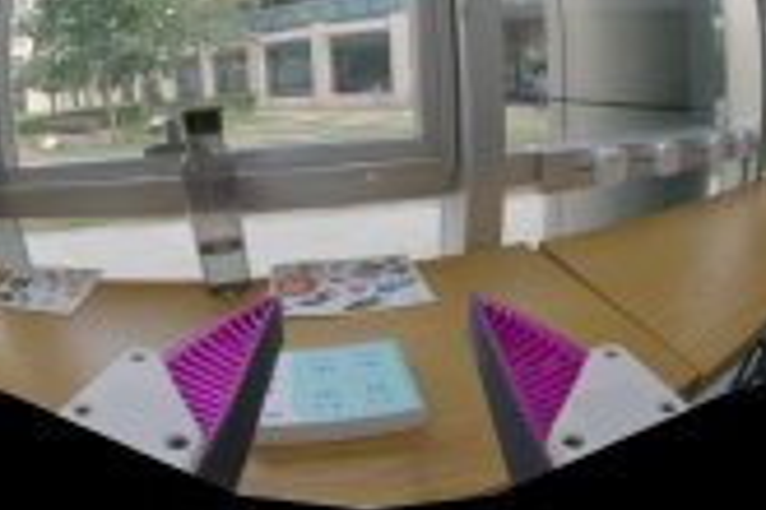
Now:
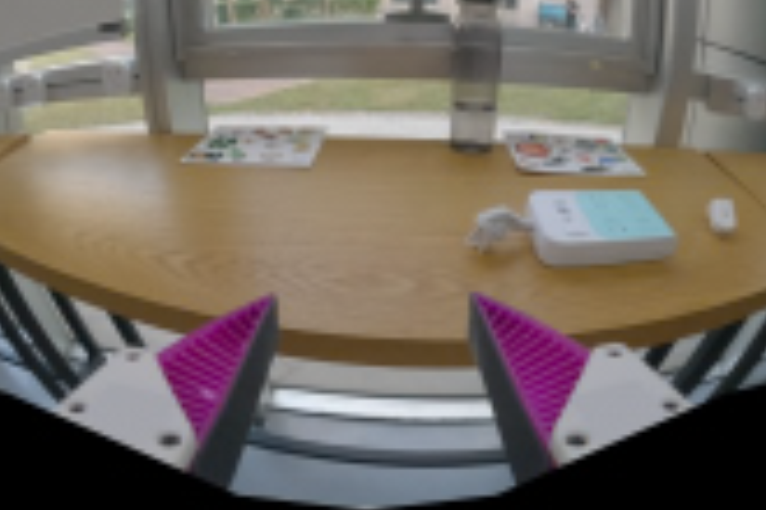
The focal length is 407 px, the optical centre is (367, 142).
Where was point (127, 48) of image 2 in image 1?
out of view
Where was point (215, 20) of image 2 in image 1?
[15, 157]
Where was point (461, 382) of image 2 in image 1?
hidden
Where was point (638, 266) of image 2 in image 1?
[369, 442]
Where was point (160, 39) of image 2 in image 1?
out of view
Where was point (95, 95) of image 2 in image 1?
out of view
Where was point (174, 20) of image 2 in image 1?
out of view
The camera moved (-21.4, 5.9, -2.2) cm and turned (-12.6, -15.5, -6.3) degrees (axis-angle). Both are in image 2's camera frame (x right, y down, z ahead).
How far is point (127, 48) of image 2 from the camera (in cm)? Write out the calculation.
Match in image 1: out of view, so can't triangulate
Depth ≈ 67.7 cm
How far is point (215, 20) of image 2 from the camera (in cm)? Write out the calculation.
Match in image 1: (15, 157)
Lens distortion: too large to triangulate
Depth ≈ 73.1 cm
